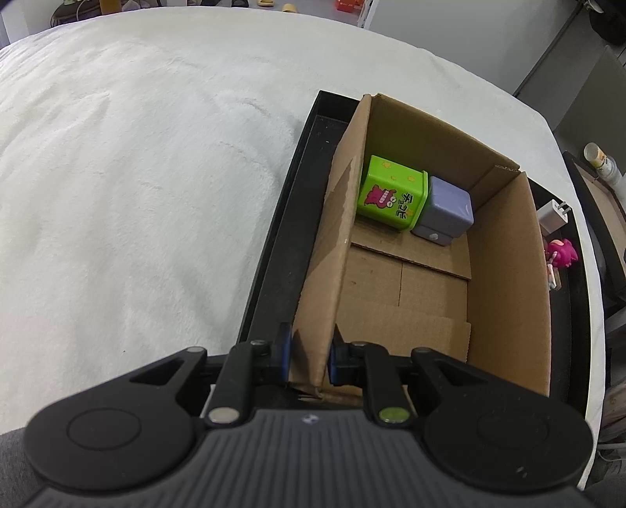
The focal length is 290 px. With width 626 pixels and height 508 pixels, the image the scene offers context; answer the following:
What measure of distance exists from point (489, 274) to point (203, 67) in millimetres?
415

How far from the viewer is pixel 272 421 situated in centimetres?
5.8

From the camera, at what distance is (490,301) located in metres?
0.20

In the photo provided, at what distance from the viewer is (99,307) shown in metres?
0.18

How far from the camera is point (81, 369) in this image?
16.0cm

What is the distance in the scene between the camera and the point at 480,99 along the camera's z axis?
0.41 m

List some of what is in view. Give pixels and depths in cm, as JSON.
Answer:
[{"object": "white charger", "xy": [553, 217], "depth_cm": 27.1}, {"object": "green cube", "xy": [391, 193], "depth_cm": 20.0}, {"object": "cardboard box", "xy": [504, 273], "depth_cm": 18.6}, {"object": "lilac cube", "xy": [446, 211], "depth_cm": 20.7}, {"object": "white blanket", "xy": [137, 176], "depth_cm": 22.6}]

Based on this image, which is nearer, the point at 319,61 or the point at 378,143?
the point at 378,143

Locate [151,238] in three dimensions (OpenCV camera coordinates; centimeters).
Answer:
(-12.6, -1.8, 20.6)

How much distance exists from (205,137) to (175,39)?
0.959 feet

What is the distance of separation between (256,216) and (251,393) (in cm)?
17.6

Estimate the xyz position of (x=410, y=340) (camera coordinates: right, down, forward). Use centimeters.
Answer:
(7.3, 5.7, 20.0)

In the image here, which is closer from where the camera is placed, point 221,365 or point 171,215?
point 221,365

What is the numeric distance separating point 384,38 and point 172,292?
0.57m

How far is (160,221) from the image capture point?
0.21 metres

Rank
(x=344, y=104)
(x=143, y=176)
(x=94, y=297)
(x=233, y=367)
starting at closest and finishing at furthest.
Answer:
(x=233, y=367), (x=94, y=297), (x=143, y=176), (x=344, y=104)

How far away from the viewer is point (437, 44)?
1064mm

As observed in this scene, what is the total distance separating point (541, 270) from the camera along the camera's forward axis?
151mm
